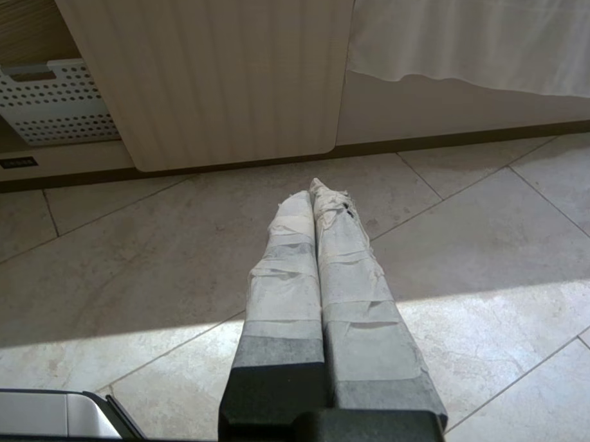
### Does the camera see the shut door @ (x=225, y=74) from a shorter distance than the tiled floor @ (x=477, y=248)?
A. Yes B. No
A

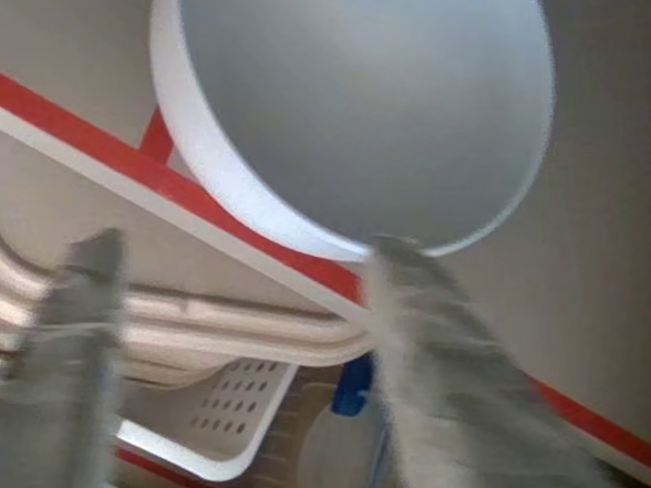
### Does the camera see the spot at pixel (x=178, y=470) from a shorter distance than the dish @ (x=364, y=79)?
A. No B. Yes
A

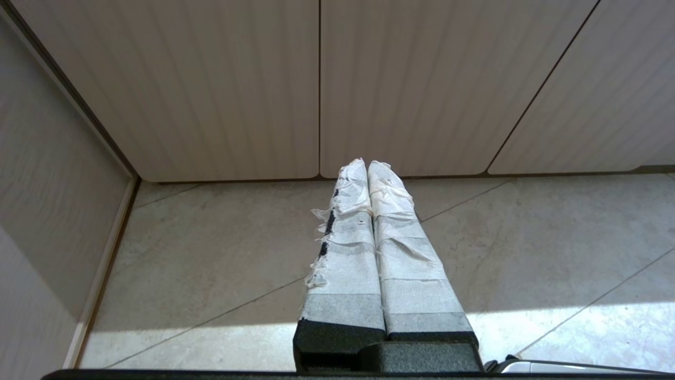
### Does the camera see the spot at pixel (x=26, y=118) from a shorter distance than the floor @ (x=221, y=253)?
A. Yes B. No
A

